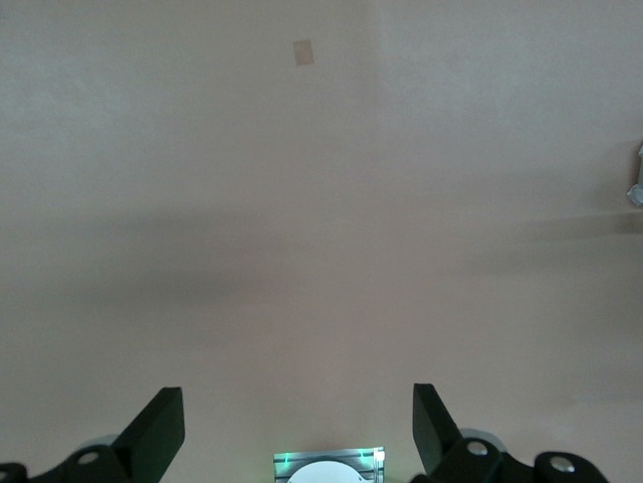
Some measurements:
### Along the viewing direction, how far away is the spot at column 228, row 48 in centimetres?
About 50.0 centimetres.

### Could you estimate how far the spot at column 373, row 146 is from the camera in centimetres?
About 54.1 centimetres.

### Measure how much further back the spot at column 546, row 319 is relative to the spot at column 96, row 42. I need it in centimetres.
About 13.1 centimetres.

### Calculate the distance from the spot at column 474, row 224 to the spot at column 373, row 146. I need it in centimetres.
About 19.2 centimetres.

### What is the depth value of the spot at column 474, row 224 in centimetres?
About 57.6 centimetres.

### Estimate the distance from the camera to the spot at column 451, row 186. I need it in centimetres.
About 56.0 centimetres.

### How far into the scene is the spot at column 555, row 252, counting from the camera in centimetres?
About 59.3 centimetres.

